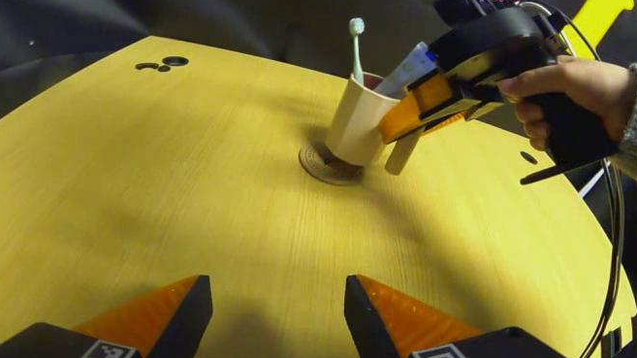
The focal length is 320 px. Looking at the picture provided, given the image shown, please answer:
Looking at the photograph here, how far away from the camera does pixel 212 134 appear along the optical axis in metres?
0.397

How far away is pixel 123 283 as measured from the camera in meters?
0.203

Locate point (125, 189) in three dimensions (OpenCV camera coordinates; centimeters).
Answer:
(-19.7, 1.8, 27.6)

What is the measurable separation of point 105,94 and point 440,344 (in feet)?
1.727

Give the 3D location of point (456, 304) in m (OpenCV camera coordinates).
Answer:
(0.148, 0.154, 0.284)

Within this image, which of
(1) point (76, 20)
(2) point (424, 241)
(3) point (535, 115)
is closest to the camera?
(3) point (535, 115)

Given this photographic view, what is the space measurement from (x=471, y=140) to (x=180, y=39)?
713 mm

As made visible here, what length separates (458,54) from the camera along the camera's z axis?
0.210 meters

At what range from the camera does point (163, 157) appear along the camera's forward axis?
33.3 cm

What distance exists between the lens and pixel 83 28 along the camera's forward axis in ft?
1.493

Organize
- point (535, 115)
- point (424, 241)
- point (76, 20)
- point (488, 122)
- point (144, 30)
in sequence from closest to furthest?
point (535, 115), point (424, 241), point (76, 20), point (144, 30), point (488, 122)

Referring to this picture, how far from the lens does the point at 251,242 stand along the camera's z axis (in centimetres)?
28.4

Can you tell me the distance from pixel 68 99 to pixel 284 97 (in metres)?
0.377

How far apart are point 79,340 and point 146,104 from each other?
42.3 cm

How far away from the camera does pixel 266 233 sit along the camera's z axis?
0.297 meters

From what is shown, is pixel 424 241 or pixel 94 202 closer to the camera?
pixel 94 202

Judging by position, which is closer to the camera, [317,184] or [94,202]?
[94,202]

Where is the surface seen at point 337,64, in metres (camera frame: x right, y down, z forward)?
(0.048, -0.287, 0.647)

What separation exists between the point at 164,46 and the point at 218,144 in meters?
0.405

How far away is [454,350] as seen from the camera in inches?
3.28

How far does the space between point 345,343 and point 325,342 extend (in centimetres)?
1.7

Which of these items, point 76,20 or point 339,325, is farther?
point 76,20

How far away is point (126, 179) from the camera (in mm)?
286
